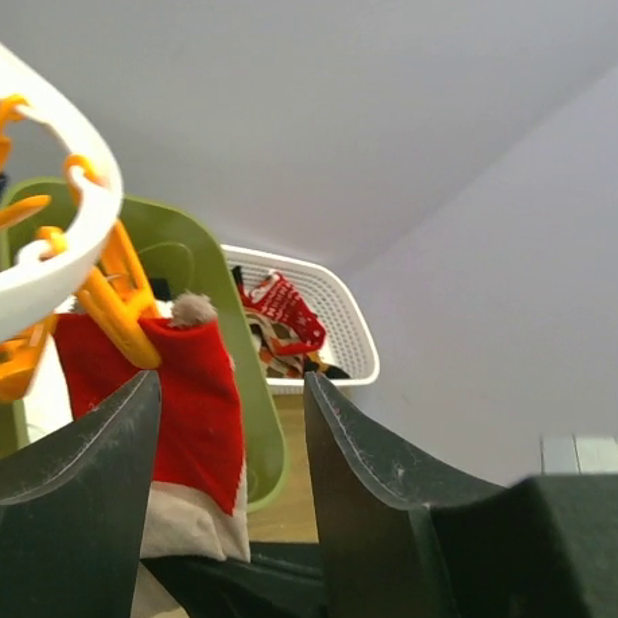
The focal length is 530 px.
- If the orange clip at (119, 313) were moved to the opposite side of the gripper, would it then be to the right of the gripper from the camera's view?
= yes
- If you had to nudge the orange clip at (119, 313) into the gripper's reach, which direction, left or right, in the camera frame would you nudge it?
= right
